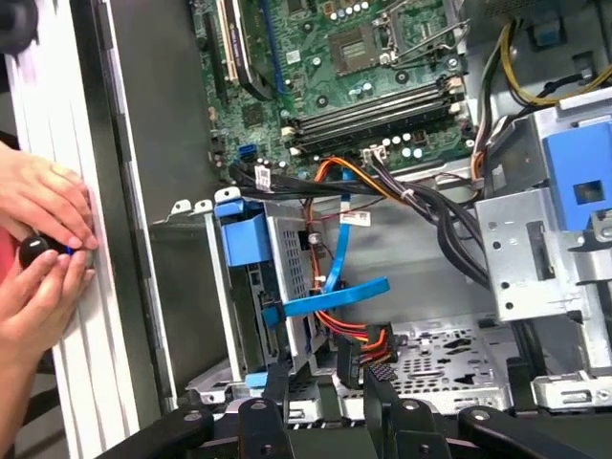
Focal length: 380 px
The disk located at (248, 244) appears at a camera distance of 23 cm.
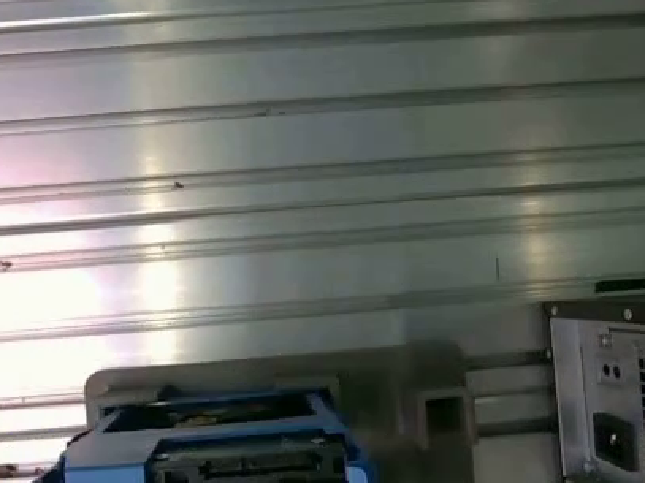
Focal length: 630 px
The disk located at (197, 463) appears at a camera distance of 21 cm.
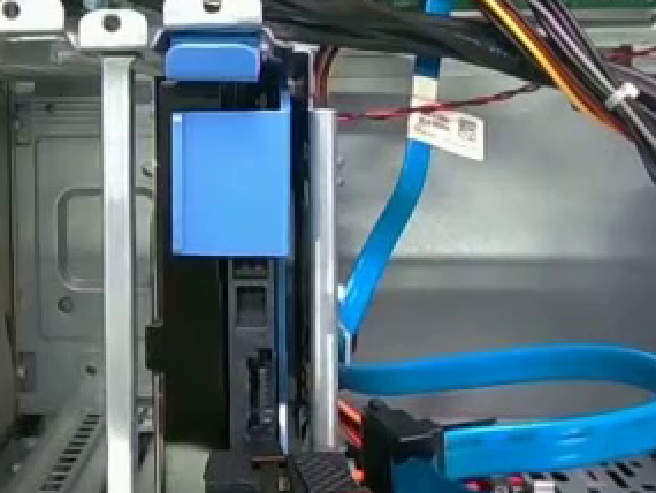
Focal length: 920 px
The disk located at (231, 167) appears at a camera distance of 16 cm.
